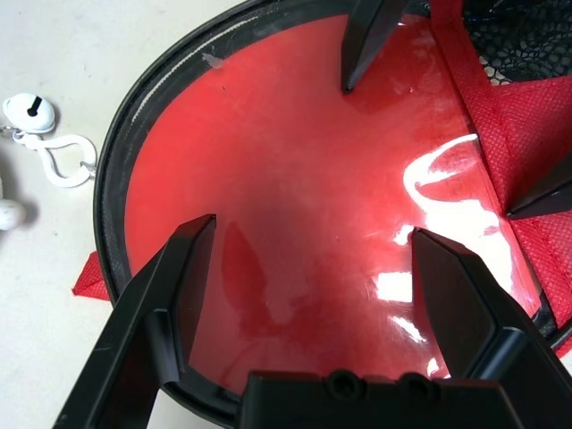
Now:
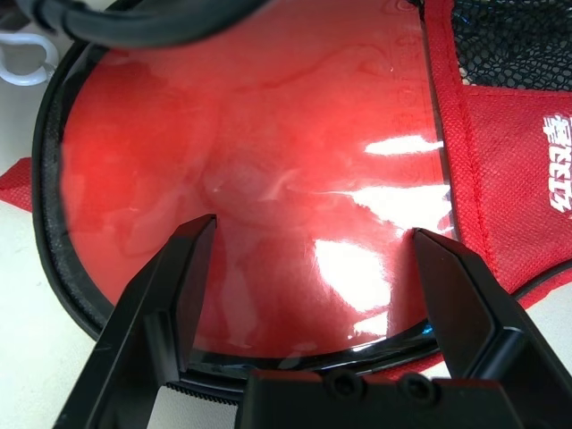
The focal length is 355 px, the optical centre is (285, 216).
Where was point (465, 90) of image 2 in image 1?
[496, 92]
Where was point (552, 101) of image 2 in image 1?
out of view
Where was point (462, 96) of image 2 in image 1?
[494, 99]
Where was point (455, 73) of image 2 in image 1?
[480, 76]
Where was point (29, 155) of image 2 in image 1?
[93, 249]
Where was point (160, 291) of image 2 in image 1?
on the gripper
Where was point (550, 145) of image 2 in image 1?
out of view
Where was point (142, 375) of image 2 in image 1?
on the gripper
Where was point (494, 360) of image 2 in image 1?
on the gripper
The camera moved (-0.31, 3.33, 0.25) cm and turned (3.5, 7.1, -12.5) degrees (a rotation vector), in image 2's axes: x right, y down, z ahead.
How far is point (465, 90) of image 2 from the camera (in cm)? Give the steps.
Match in image 1: (496, 92)
Lens distortion: small
With the camera's turn undone = (496, 92) rotated by (-3.5, -7.1, 12.5) degrees = (455, 163)
Parallax in y = 163 - 90 = 73 px
Pixels from centre = 163 - 216 = -53 px
Depth = (focal length · move down - pixels from centre · move ahead) / parallax = (355 · 3.33 - (-53) · 0.25) / 73 = (1182.15 - (-13.25)) / 73 = 1195.4 / 73 = 16.4 cm
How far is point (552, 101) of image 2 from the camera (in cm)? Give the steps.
Match in image 1: out of view, so can't triangulate
Estimated depth ≈ 16.0 cm
